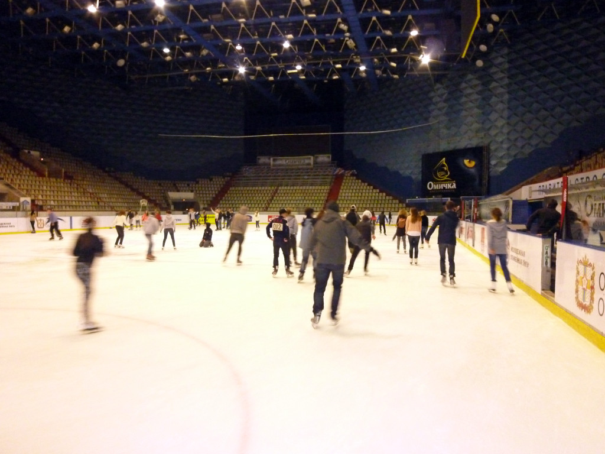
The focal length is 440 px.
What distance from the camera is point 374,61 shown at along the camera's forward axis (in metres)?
24.4

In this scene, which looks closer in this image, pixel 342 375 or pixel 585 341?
pixel 342 375

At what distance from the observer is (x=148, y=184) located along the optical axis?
30.9 metres

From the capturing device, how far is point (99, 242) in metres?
4.71

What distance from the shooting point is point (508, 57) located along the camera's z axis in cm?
2267

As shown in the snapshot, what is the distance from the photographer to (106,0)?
61.0 ft

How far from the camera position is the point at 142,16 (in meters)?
20.6

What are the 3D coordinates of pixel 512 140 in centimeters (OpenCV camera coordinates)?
(1110, -454, 2303)

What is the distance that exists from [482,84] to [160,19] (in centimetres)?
1700

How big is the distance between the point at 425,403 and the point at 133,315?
3.81 meters

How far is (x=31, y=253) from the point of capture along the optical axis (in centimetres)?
1208

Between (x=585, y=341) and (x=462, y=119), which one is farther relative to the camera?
(x=462, y=119)

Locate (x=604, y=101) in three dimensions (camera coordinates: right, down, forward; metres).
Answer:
(13.89, -5.76, 20.08)

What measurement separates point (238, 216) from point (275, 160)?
26243 millimetres

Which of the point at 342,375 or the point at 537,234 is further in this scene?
the point at 537,234

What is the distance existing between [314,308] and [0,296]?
4.90m

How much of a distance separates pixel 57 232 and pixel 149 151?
1570cm

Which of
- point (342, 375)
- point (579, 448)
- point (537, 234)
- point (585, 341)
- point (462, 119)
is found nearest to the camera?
point (579, 448)

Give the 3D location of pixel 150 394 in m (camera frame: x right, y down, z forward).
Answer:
(-1.05, 1.16, 3.03)

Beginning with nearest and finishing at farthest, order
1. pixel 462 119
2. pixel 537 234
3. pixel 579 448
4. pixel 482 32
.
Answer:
pixel 579 448
pixel 537 234
pixel 482 32
pixel 462 119

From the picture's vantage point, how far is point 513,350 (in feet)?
13.5

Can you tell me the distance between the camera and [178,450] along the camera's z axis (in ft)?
7.61

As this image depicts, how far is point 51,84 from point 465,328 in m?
29.8
